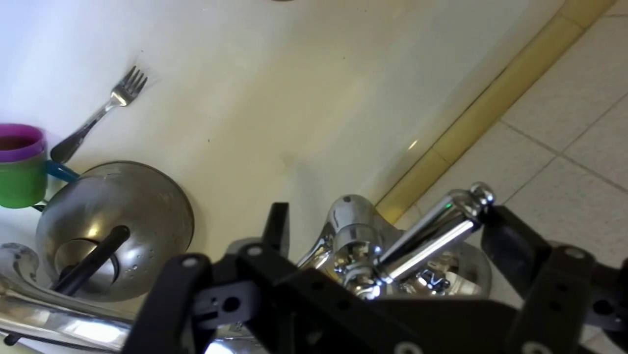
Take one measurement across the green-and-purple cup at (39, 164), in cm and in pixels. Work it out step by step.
Real size: about 10.5 cm
Opposite edges: (39, 130), (39, 201)
Apparent size = 201 - 130 = 71 px
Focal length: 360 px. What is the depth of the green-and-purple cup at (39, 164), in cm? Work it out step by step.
Distance = focal length * real size / apparent size = 360 * 10.5 / 71 = 53.2 cm
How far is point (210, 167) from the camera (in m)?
0.540
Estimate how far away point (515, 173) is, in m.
0.270
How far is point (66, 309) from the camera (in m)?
0.171
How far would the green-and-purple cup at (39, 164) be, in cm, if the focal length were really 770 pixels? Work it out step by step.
Distance = focal length * real size / apparent size = 770 * 10.5 / 71 = 113.9 cm
